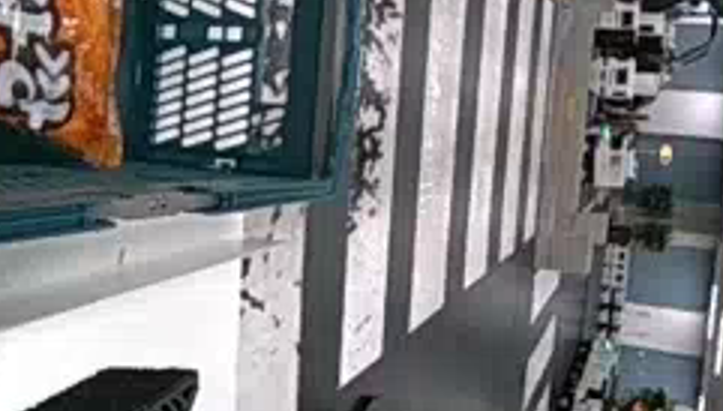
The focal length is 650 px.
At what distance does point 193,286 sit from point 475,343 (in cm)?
426.1

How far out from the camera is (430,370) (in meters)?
3.690

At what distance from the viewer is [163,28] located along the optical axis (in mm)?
460

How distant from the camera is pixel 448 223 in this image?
12.009 ft

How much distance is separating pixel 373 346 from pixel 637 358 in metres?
13.246

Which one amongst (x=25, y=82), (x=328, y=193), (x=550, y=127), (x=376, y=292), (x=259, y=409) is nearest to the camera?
(x=25, y=82)

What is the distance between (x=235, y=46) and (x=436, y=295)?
10.766 ft

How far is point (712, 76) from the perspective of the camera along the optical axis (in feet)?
43.079

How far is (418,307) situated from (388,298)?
433 millimetres

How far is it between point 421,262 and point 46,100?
306.9cm

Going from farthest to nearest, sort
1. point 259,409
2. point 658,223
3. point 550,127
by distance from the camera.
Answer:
1. point 658,223
2. point 550,127
3. point 259,409

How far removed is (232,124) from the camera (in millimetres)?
440

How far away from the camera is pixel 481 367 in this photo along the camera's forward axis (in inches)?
192.56

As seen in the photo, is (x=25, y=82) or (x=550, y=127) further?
(x=550, y=127)

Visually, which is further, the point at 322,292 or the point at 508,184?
the point at 508,184

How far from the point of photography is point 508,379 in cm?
597.9

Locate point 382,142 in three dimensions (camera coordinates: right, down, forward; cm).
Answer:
(9.7, -26.4, 272.7)

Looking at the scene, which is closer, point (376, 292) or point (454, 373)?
point (376, 292)

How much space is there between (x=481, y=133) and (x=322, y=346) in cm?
212.3

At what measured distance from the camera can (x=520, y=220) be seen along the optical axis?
559.9cm

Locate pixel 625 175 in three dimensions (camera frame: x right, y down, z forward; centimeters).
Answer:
(381.1, -42.8, 897.4)

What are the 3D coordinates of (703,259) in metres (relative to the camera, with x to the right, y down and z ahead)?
(7.528, 1.208, 13.522)

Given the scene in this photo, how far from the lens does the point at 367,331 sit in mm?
2817
